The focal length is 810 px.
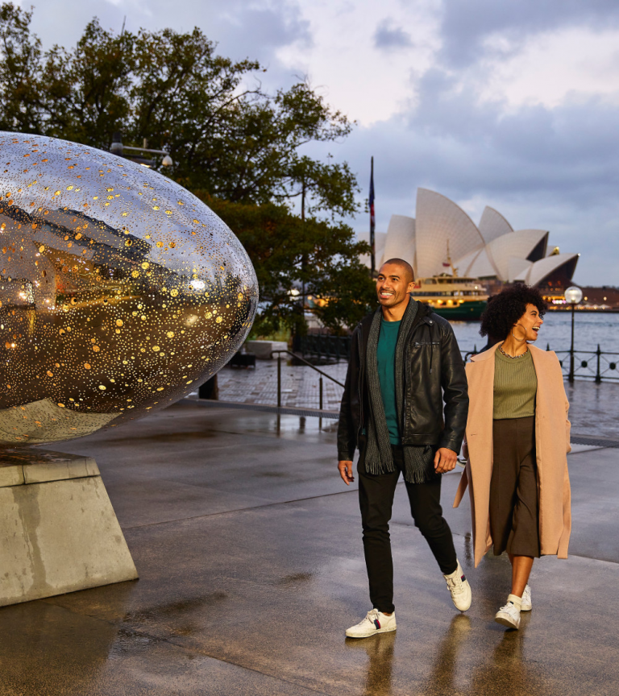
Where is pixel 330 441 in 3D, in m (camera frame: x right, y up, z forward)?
(0.23, -1.06, 9.12)

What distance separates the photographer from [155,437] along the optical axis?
30.5 ft

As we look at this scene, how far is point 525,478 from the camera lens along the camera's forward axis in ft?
12.6

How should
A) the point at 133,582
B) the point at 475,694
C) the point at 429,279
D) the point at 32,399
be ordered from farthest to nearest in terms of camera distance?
1. the point at 429,279
2. the point at 133,582
3. the point at 32,399
4. the point at 475,694

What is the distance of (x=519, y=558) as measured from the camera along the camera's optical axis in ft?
12.3

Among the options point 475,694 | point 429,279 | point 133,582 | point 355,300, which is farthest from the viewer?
point 429,279

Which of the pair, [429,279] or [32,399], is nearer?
[32,399]

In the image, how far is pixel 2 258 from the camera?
10.7 ft

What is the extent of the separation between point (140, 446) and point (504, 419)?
5.49m

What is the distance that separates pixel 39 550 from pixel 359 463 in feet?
5.36

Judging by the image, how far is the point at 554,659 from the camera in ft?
10.5

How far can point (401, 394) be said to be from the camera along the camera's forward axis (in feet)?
11.5

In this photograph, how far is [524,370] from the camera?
154 inches

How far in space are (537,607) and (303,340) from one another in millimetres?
26458

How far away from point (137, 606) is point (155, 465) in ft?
12.6

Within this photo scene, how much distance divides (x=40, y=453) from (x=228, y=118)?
42.6ft

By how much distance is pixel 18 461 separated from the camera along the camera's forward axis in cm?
407

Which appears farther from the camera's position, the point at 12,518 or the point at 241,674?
the point at 12,518

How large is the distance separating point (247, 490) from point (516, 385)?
10.2 ft

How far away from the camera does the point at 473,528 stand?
3920 mm

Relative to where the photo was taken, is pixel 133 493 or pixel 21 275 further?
pixel 133 493

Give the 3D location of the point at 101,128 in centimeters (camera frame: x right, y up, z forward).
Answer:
(-417, 441, 1627)

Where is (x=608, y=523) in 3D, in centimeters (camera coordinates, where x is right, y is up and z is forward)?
(203, -119, 550)
